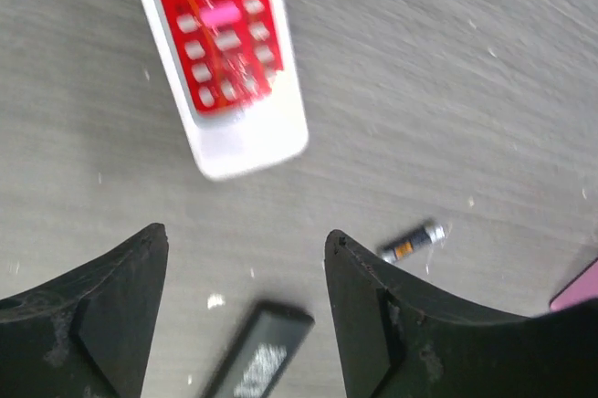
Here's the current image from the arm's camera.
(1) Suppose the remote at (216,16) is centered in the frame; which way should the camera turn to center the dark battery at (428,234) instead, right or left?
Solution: right
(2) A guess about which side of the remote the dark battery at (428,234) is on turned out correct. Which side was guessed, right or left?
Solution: right
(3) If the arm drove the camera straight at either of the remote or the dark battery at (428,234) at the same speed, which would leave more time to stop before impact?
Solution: the dark battery
